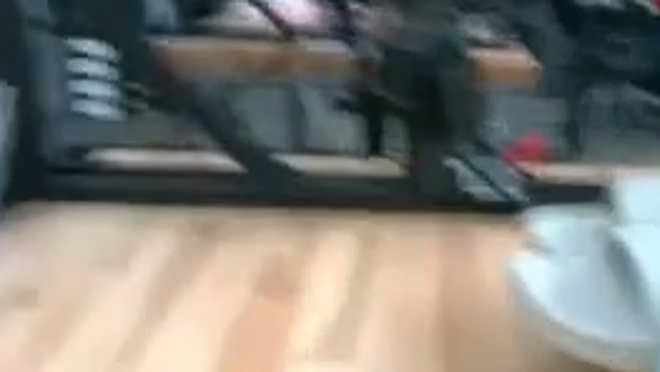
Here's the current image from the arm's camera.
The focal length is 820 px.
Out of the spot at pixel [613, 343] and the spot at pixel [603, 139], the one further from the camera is the spot at pixel [603, 139].
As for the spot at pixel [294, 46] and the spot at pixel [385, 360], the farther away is the spot at pixel [294, 46].
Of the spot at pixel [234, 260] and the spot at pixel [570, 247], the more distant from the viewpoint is the spot at pixel [234, 260].
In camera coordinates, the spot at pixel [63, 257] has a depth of 67.2 centimetres.
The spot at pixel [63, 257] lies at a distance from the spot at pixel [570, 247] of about 39.5 centimetres.
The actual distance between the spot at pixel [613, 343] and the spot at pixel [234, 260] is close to 34.0 centimetres.
